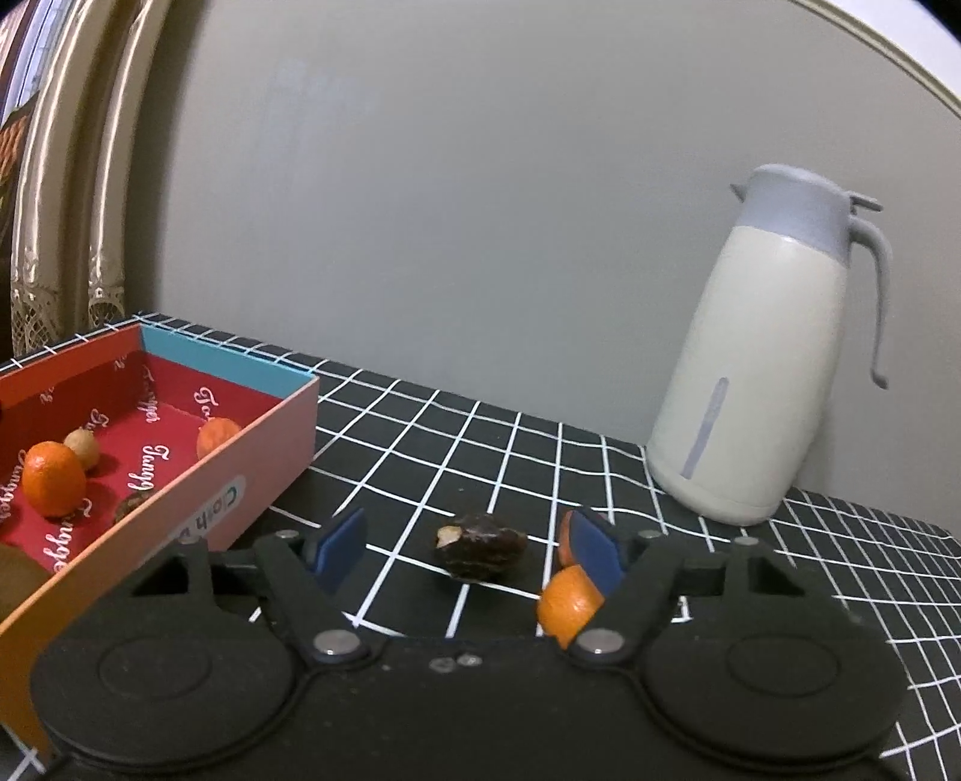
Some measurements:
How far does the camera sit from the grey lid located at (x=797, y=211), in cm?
About 21.7 centimeters from the camera.
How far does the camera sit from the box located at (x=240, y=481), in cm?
About 18.1 centimeters from the camera.
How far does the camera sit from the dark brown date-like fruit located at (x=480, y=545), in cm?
About 19.0 centimeters from the camera.
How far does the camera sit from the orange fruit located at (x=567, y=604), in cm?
About 16.4 centimeters from the camera.
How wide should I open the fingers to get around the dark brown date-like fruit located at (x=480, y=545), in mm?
It measures about 41 millimeters.
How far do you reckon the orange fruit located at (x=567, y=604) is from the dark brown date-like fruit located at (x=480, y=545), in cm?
My estimate is 4.7 centimeters.
